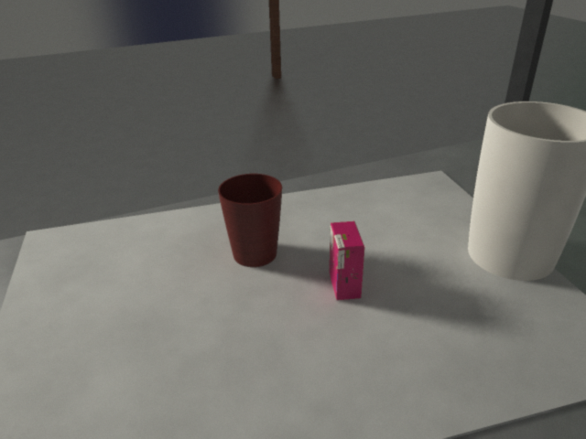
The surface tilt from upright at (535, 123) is 0 deg.
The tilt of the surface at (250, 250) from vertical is 7 deg.
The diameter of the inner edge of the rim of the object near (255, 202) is 5.1 cm.
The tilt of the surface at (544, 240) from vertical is 3 deg.
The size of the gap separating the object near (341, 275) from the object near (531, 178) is 10.4 cm.
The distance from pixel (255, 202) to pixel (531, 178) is 22.6 cm.
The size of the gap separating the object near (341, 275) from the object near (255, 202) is 4.6 cm.
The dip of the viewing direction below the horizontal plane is 32 deg.
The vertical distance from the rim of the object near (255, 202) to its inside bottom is 6.1 cm.
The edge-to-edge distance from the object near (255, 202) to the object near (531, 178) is 16.1 cm.
